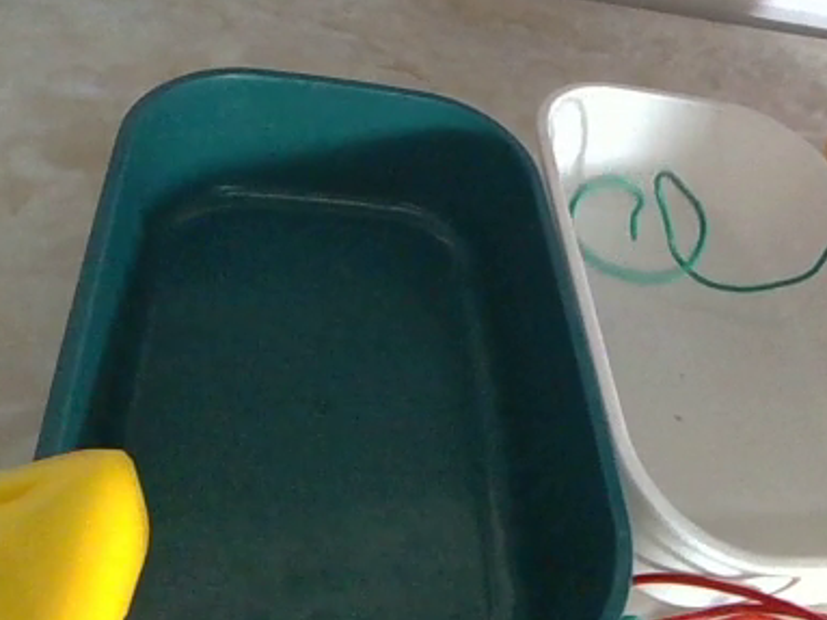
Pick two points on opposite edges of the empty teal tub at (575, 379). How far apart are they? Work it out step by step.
Actual span ≈ 16.4 cm
Edges: (52, 385), (597, 385)
Apparent span = 597 - 52 = 545 px
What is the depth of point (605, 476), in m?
0.26
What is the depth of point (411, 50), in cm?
51.0
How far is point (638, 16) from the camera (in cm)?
63.1
